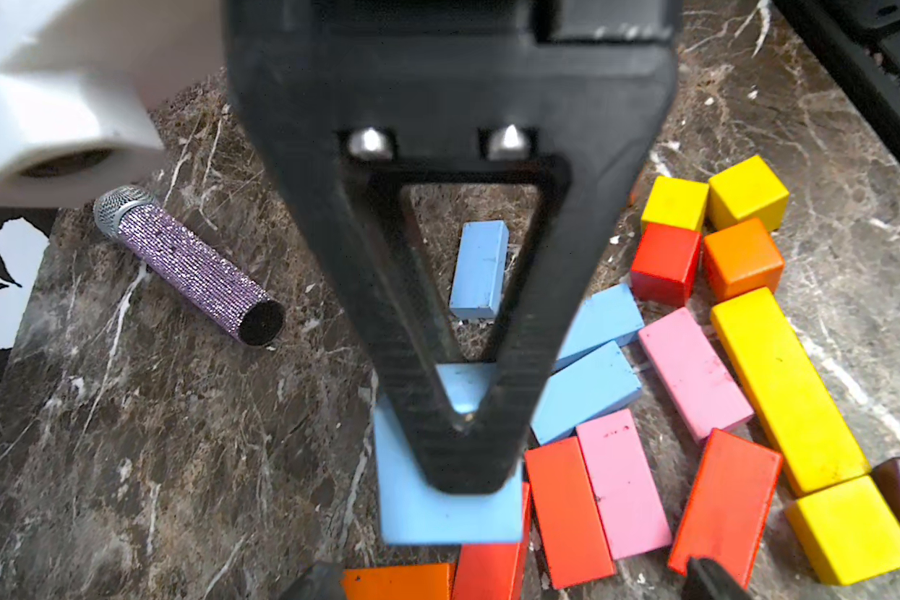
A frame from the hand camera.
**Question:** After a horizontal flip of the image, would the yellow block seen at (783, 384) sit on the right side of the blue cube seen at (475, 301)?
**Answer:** no

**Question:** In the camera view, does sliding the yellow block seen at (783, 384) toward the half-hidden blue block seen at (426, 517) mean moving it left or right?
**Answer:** left

